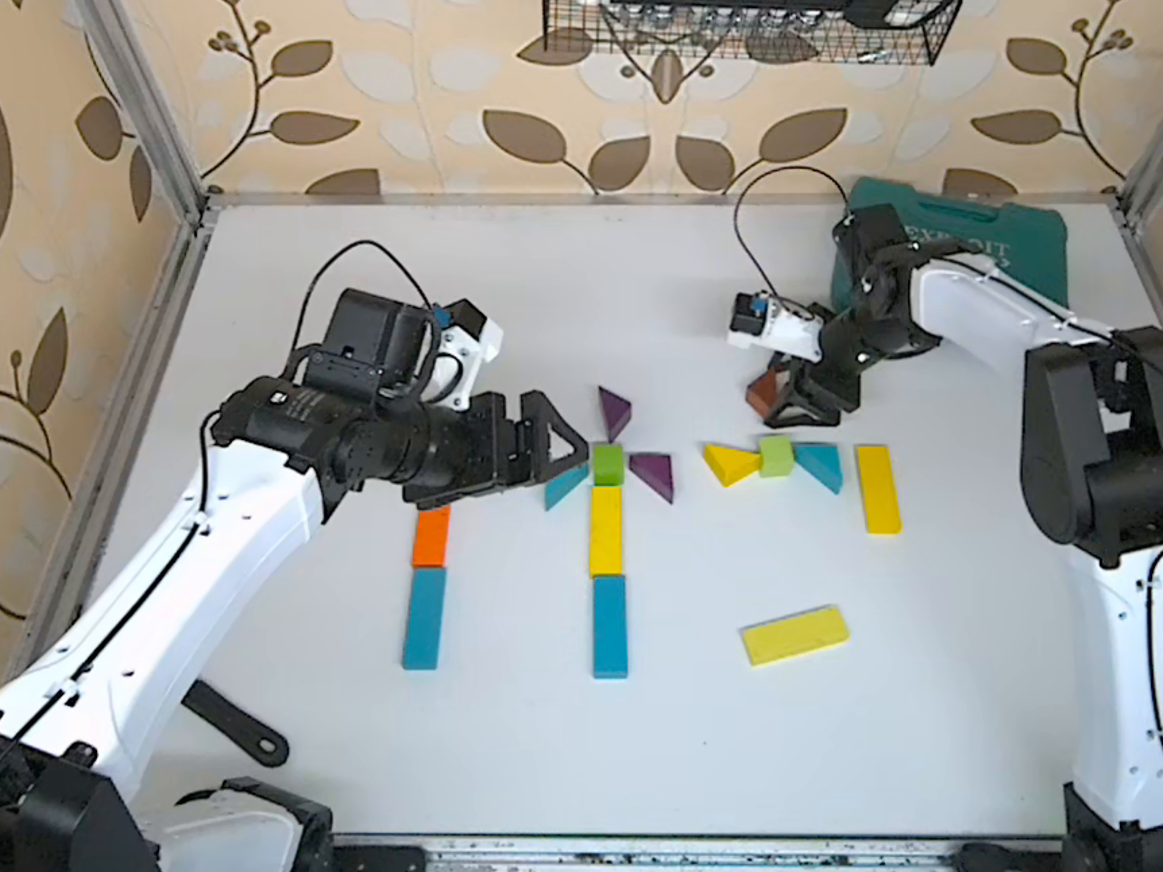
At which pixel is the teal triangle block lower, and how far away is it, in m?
(825, 462), 0.975 m
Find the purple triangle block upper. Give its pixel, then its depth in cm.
(653, 469), 98.1 cm
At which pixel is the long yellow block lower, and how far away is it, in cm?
(799, 633), 88.6 cm
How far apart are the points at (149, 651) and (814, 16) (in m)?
0.729
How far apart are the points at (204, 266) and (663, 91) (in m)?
0.581
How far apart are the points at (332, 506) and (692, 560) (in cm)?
45.2
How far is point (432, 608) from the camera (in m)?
0.907
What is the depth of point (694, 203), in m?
1.256
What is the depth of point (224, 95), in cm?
115.3
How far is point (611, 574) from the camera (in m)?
0.920
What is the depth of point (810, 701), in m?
0.886
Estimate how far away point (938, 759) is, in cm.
84.4
